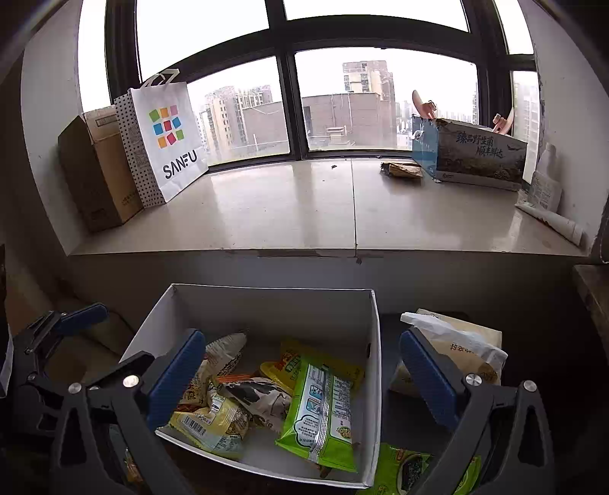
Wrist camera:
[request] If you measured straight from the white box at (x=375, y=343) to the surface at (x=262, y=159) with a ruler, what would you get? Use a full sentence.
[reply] The segment joining the white box at (x=375, y=343) and the surface at (x=262, y=159) has a length of 77.4 cm.
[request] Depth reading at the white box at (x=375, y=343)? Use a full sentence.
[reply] The white box at (x=375, y=343) is at a depth of 21.5 cm.
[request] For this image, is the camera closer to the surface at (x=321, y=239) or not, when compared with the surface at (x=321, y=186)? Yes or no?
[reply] Yes
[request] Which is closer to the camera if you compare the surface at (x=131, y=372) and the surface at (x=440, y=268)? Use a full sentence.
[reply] Of the surface at (x=131, y=372) and the surface at (x=440, y=268), the camera is closer to the surface at (x=131, y=372).
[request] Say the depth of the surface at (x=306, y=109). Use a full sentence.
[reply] Relative to the camera, the surface at (x=306, y=109) sits at a depth of 67.7 cm.
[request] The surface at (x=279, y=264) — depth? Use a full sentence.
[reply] The surface at (x=279, y=264) has a depth from the camera of 34.3 cm.
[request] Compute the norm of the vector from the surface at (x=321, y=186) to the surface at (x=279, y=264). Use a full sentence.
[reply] A straight line from the surface at (x=321, y=186) to the surface at (x=279, y=264) would be 25.9 cm long.
